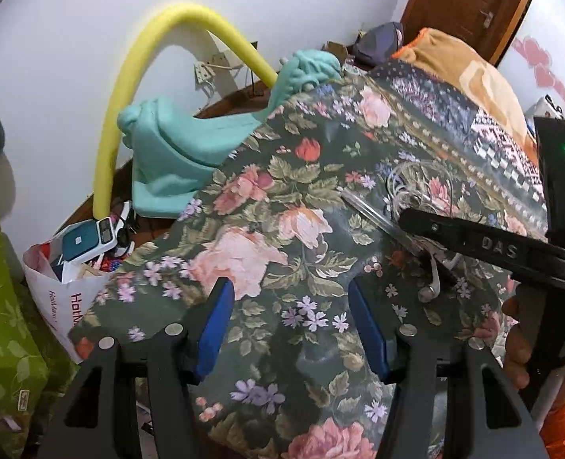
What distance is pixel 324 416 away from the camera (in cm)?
10.9

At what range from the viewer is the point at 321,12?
89.0cm

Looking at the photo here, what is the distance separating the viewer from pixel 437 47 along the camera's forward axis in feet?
1.087

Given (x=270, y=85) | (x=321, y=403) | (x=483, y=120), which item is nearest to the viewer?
(x=321, y=403)

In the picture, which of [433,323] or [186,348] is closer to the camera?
[186,348]

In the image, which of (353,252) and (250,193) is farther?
(250,193)

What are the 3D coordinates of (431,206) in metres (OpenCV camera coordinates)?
(0.151, -0.023, 0.213)

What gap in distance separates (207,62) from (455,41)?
760mm

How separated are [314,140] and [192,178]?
0.455 m

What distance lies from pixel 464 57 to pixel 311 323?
1.926ft

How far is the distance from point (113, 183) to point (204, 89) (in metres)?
0.459

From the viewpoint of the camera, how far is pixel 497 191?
25.8 centimetres

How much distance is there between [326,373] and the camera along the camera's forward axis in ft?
0.425

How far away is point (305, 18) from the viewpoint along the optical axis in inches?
33.54

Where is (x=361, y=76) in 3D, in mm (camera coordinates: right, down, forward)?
(101, -198, 260)

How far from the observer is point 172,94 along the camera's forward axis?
64.5 centimetres

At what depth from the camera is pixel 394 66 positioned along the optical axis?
0.321m

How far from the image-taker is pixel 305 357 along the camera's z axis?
135mm

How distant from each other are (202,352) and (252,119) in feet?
2.106

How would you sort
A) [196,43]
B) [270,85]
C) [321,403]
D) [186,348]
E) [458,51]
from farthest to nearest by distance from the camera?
[270,85] > [196,43] > [458,51] > [321,403] > [186,348]

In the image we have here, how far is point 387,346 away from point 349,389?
0.084m

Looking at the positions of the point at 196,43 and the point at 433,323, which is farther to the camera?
the point at 196,43

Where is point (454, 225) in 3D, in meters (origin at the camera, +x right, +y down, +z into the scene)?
(0.092, -0.001, 0.107)
